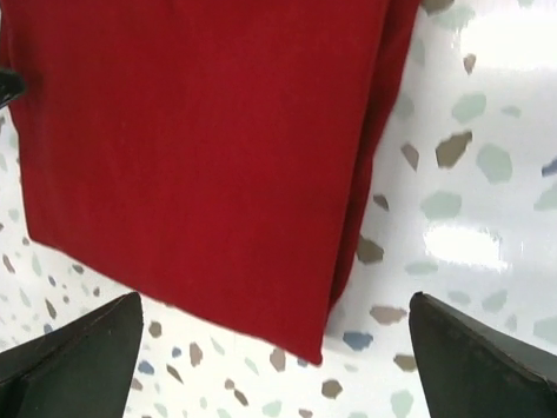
Question: Estimate the straight-line distance from the gripper tips to the cloth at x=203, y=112. (Unit: cm) Digits only.
Answer: 14.7

